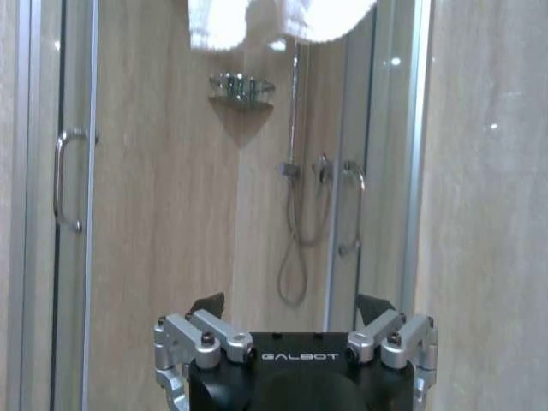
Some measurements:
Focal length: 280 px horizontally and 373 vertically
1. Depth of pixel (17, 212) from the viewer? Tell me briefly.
Depth: 80.9 cm.
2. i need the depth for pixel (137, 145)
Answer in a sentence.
That's 106.8 cm.
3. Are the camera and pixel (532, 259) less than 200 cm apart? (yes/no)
yes
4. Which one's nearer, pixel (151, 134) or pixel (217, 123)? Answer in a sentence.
Pixel (151, 134) is nearer.
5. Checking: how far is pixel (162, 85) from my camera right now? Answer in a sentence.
I'd say 112.8 cm.
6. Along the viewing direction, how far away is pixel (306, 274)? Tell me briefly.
Roughly 116.8 cm.
